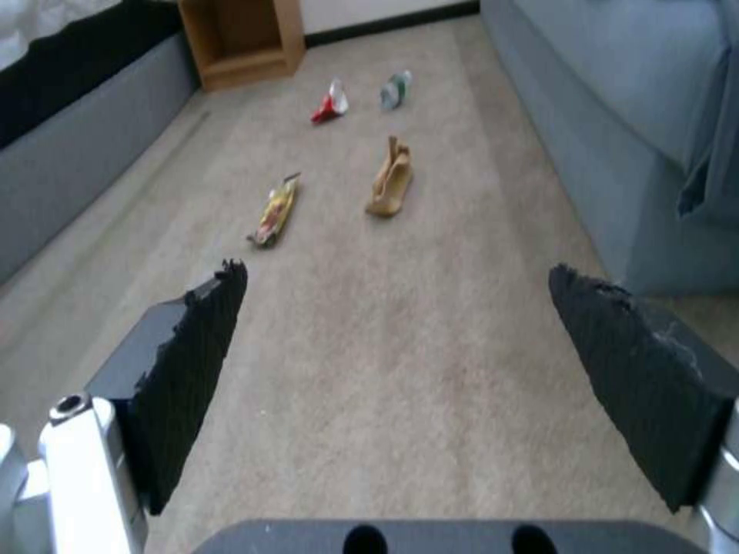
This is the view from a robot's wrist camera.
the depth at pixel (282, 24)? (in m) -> 1.498
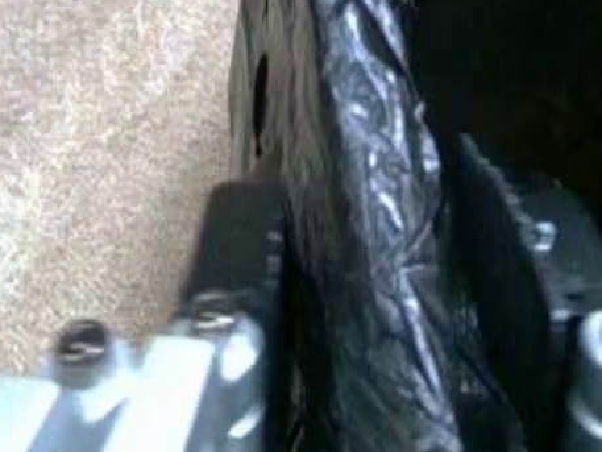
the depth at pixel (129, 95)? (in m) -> 0.326
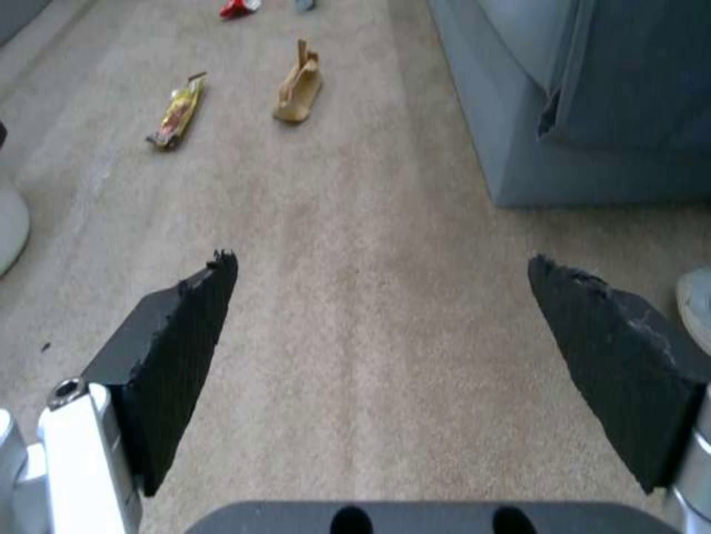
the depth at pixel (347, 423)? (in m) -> 0.417
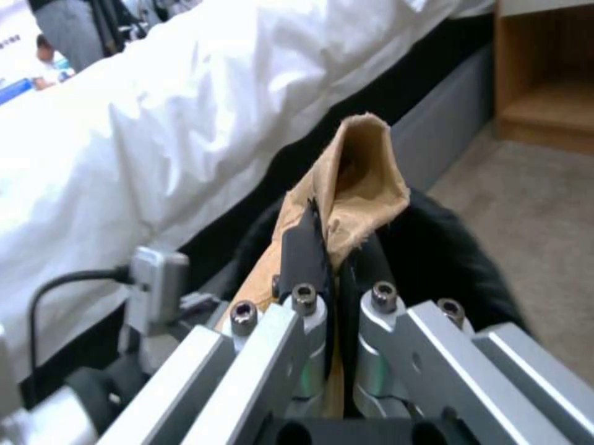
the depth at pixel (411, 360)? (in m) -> 0.079
